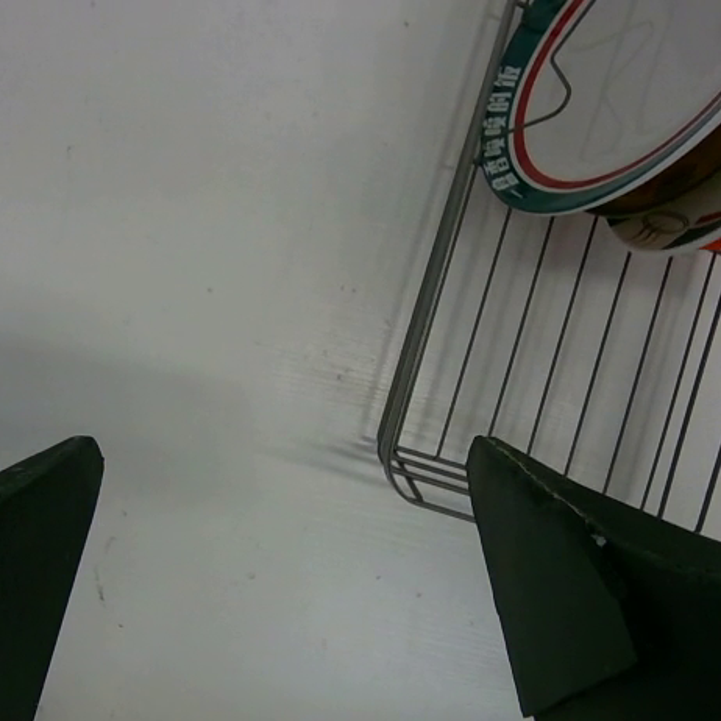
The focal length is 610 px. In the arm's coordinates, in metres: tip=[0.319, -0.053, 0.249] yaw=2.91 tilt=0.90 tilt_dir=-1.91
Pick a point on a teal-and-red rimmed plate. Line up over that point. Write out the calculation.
Teal-and-red rimmed plate: at (609, 86)
Spot straight below the gripper: (244, 412)
Offset right in the image ≈ 0.188 m
Offset up in the image ≈ 0.173 m
Image right, in the arm's axes = (cos(yaw), sin(yaw)) = (cos(2.91), sin(2.91)) = (-0.973, 0.230)
Image up, in the arm's axes = (-sin(yaw), cos(yaw)) = (-0.230, -0.973)
Move = offset right × image right + offset up × image up = 0.188 × (-0.973, 0.230) + 0.173 × (-0.230, -0.973) = (-0.223, -0.125) m
Target = tip + move = (0.319, -0.053) + (-0.223, -0.125) = (0.096, -0.178) m
Length of the move = √((-0.223)² + (-0.125)²) = 0.256 m
Lined up to begin with (within 0.02 m)? 0.256 ≥ 0.02, so no
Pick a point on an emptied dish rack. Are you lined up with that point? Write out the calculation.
Emptied dish rack: at (637, 373)
Spot straight below the gripper: (244, 412)
Offset right in the image ≈ 0.276 m
Offset up in the image ≈ 0.024 m
Image right, in the arm's axes = (cos(yaw), sin(yaw)) = (cos(2.91), sin(2.91)) = (-0.973, 0.230)
Image up, in the arm's axes = (-sin(yaw), cos(yaw)) = (-0.230, -0.973)
Move = offset right × image right + offset up × image up = 0.276 × (-0.973, 0.230) + 0.024 × (-0.230, -0.973) = (-0.274, 0.040) m
Target = tip + move = (0.319, -0.053) + (-0.274, 0.040) = (0.045, -0.013) m
Length of the move = √((-0.274)² + 0.040²) = 0.277 m
Lined up (within 0.02 m)? 0.277 ≥ 0.02, so no
